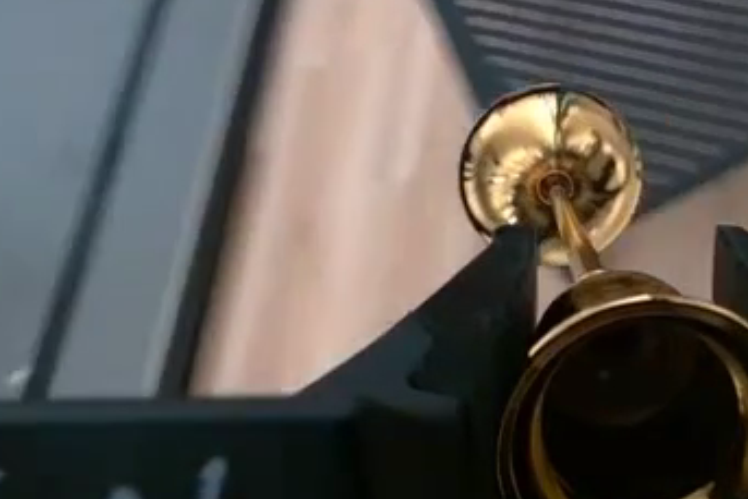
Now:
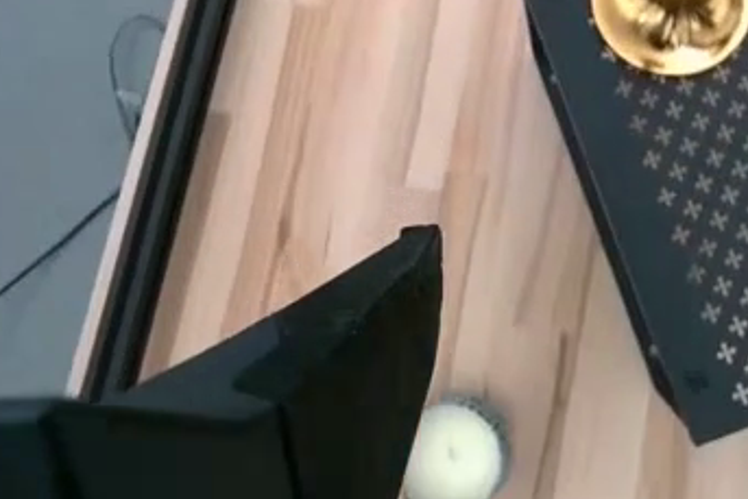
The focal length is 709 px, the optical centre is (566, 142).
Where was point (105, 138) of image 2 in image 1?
hidden
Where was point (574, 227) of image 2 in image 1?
hidden
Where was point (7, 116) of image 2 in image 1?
[130, 273]
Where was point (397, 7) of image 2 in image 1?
[379, 60]
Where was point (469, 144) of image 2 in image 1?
[435, 146]
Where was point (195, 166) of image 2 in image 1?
[240, 194]
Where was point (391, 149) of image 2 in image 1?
[378, 159]
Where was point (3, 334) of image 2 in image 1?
hidden
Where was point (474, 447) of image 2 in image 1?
hidden
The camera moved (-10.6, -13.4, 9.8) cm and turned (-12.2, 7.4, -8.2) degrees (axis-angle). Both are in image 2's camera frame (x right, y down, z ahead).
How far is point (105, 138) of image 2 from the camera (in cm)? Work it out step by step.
In image 1: hidden, so can't triangulate
Depth ≈ 131.9 cm
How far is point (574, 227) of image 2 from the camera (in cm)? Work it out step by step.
In image 1: hidden, so can't triangulate
Depth ≈ 41.8 cm
